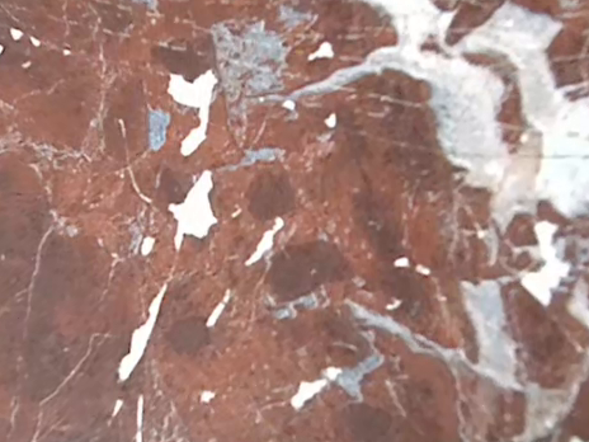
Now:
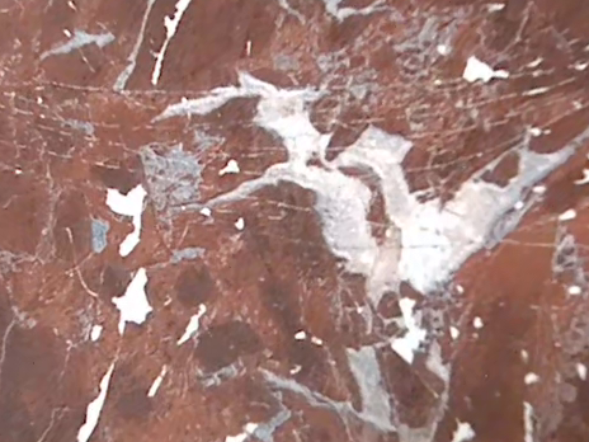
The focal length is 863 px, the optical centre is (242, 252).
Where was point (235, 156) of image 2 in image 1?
[329, 38]
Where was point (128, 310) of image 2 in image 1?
[188, 221]
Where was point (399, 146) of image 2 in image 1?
[544, 28]
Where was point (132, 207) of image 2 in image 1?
[199, 97]
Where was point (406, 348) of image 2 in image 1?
[542, 286]
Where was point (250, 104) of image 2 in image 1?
out of view
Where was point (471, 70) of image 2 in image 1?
out of view
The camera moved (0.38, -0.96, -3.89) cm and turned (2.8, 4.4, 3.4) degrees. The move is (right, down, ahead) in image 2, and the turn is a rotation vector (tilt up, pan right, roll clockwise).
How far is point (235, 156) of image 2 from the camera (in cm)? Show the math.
Same point in image 1: (329, 38)
Lens distortion: small, but non-square pixels can throw off triangulation
Depth ≈ 20.9 cm
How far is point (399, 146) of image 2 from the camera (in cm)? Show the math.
Same point in image 1: (544, 28)
Lens distortion: small, but non-square pixels can throw off triangulation
Depth ≈ 19.6 cm
